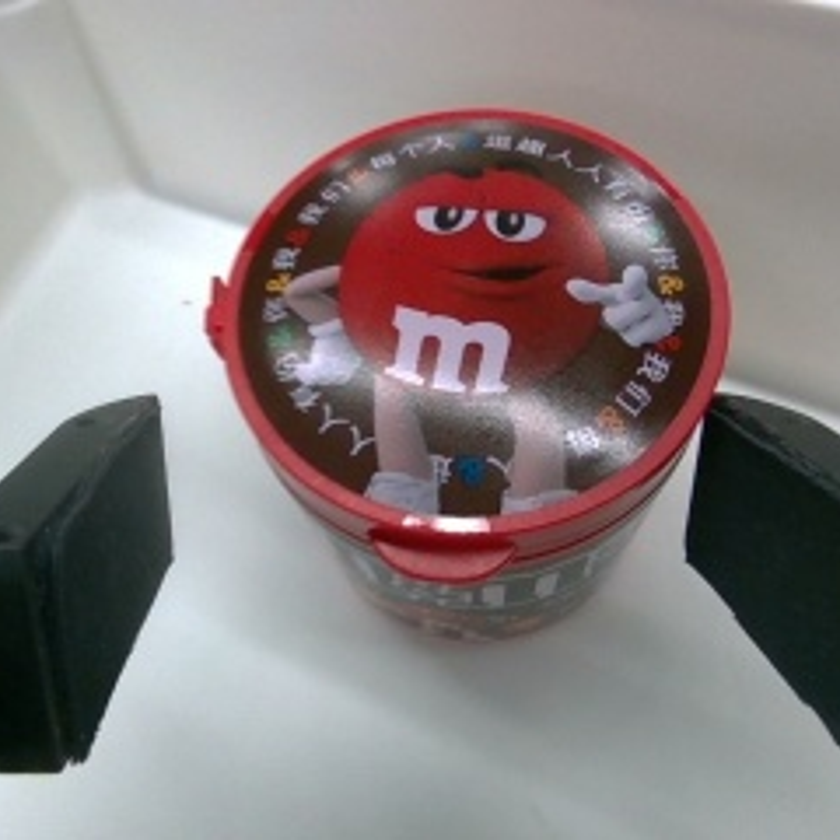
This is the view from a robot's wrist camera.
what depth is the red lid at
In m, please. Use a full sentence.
Looking through the camera, the red lid is about 0.093 m away.
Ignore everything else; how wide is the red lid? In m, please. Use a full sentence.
The breadth of the red lid is about 0.062 m.
